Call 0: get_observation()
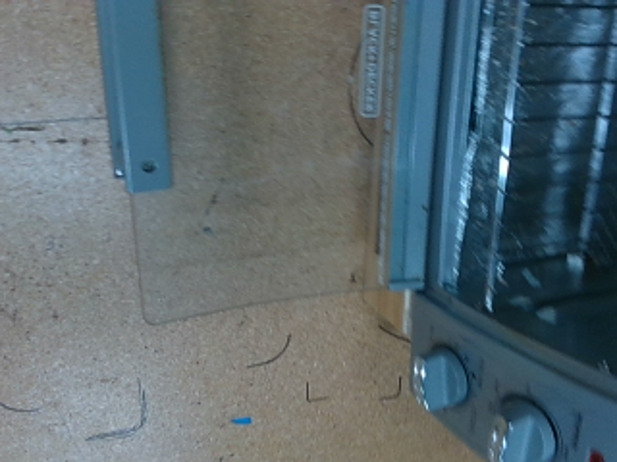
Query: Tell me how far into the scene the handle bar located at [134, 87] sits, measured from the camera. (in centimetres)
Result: Approximately 29.0 centimeters
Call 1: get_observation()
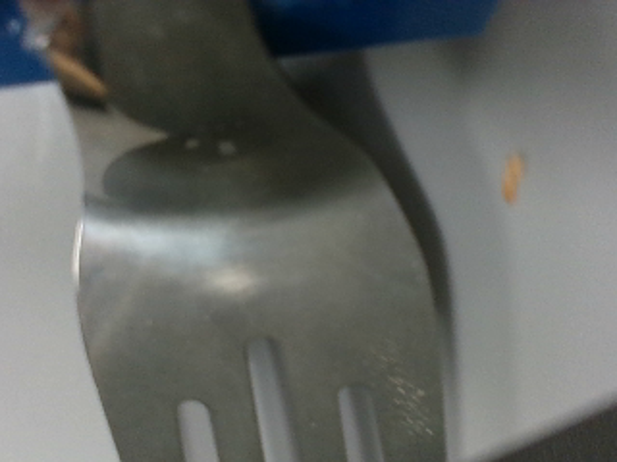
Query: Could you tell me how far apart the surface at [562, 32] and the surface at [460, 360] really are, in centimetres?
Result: Approximately 4.7 centimeters
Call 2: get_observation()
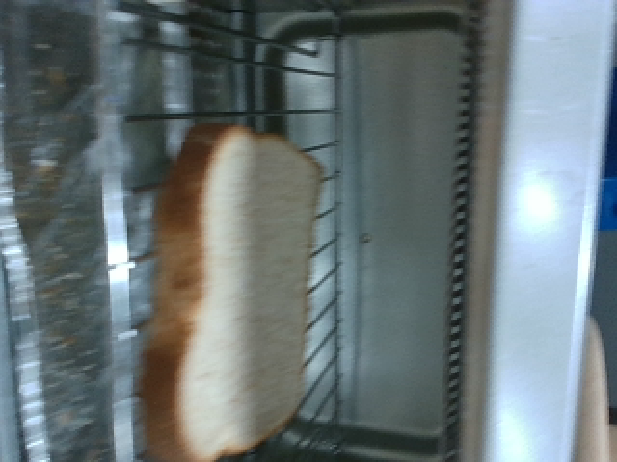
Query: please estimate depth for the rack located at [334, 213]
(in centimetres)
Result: Approximately 36.1 centimeters
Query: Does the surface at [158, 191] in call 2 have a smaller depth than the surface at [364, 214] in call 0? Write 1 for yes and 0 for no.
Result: 1
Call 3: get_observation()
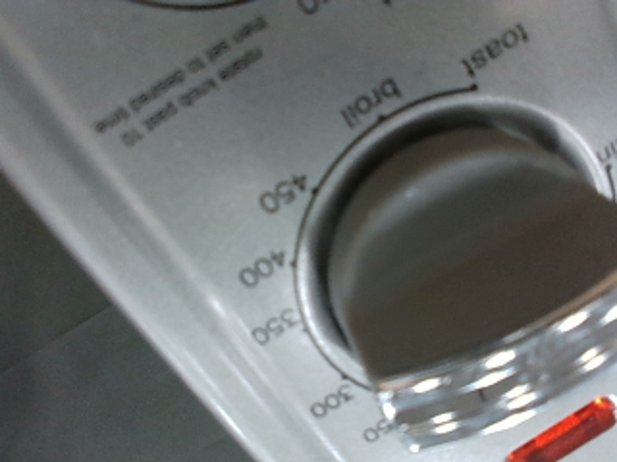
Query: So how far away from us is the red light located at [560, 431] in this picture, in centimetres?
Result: Approximately 9.2 centimeters
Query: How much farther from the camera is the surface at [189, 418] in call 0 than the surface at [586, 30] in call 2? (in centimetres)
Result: 30.0 centimeters
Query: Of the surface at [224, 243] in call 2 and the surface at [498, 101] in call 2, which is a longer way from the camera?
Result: The surface at [224, 243] in call 2
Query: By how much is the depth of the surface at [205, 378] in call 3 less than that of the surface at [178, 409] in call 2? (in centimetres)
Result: 7.8 centimeters
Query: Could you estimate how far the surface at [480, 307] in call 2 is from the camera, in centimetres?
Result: Approximately 15.0 centimeters
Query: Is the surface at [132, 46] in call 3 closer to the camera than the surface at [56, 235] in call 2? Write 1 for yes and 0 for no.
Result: 1
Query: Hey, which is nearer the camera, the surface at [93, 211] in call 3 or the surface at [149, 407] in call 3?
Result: The surface at [93, 211] in call 3
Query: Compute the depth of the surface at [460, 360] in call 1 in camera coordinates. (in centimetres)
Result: Approximately 8.8 centimeters
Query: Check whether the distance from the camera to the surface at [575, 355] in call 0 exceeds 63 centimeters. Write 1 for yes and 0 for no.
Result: 0
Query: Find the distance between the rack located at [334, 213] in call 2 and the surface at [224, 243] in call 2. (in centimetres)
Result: Approximately 20.0 centimeters
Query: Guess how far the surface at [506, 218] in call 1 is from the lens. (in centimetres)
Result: Approximately 7.9 centimeters
